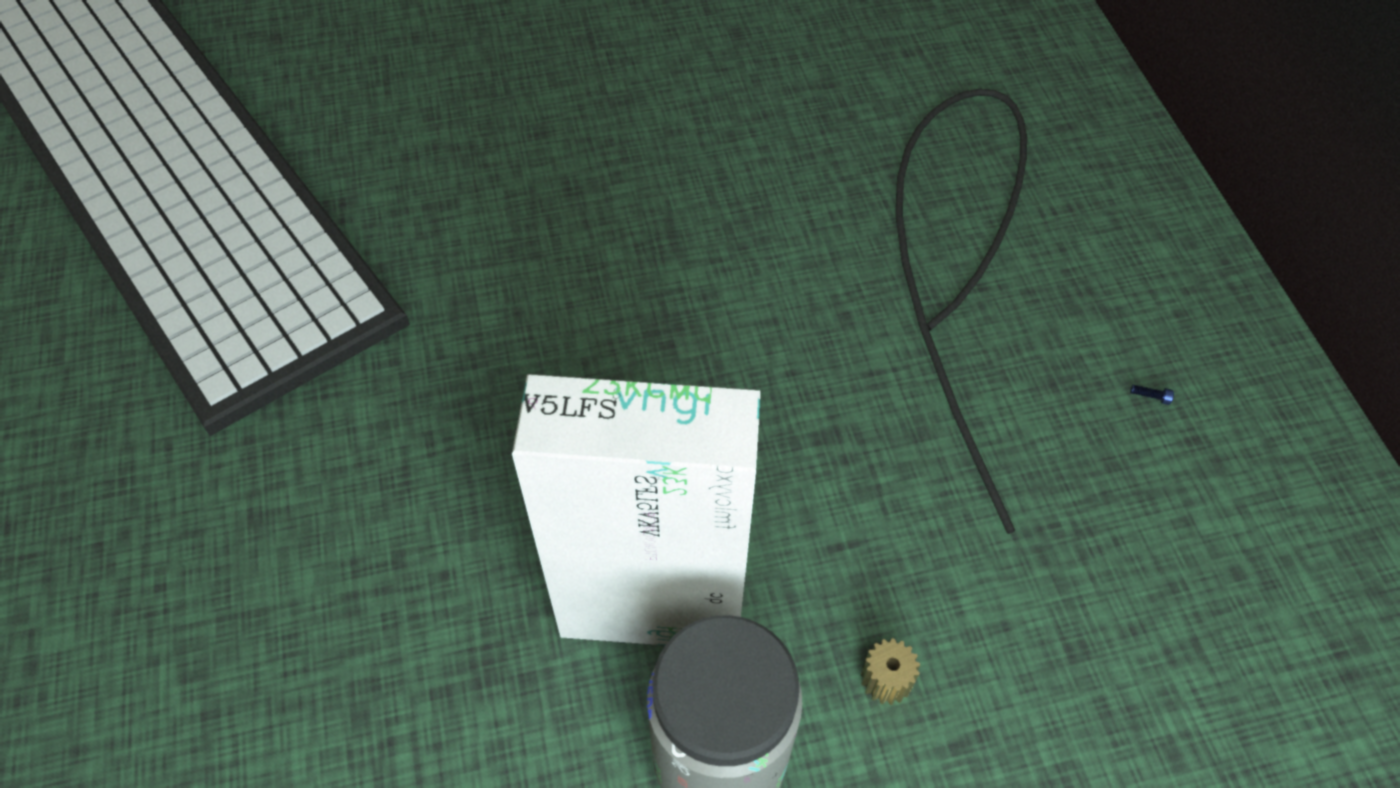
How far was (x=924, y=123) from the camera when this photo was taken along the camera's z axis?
78.7cm

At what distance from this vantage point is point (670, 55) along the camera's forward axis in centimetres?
82.9

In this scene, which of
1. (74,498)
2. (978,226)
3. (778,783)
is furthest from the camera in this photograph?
(978,226)

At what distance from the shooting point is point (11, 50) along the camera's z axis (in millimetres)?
801

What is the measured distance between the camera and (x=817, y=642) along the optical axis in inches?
23.31

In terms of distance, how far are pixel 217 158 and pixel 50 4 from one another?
216mm

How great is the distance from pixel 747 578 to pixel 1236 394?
12.37 inches

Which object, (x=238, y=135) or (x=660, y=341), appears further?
(x=238, y=135)

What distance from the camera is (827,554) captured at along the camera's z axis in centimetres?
61.9

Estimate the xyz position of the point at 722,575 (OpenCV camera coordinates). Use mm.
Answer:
(10, 81, 509)

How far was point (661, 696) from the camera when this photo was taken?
462 mm

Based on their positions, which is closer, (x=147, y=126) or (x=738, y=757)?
(x=738, y=757)

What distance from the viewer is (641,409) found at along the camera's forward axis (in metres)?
0.439

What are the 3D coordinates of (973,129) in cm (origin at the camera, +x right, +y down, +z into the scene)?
(18.9, -18.3, 79.1)

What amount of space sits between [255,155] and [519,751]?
432 mm

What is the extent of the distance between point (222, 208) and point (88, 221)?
0.083 m

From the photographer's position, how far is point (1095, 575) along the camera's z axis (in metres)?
0.613
